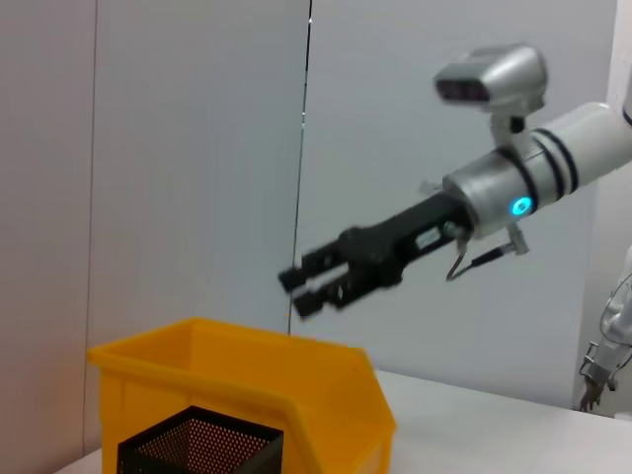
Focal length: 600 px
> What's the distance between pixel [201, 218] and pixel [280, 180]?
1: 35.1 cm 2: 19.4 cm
2: 19.4 cm
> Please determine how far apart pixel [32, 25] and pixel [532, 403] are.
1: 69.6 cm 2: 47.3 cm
1: 69.6 cm
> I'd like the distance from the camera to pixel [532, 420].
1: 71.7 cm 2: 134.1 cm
1: 71.7 cm
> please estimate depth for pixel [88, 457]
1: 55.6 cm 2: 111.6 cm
1: 55.6 cm
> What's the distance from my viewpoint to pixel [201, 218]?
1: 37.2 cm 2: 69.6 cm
2: 69.6 cm
